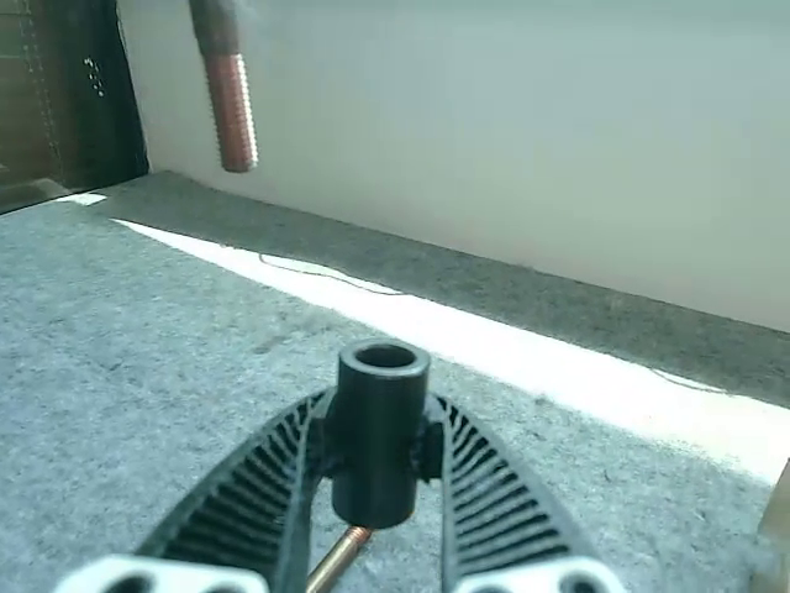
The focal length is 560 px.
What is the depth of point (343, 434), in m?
0.115
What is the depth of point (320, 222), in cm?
59.8
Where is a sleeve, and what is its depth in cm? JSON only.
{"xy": [384, 395], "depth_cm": 10.9}
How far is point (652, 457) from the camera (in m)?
0.304
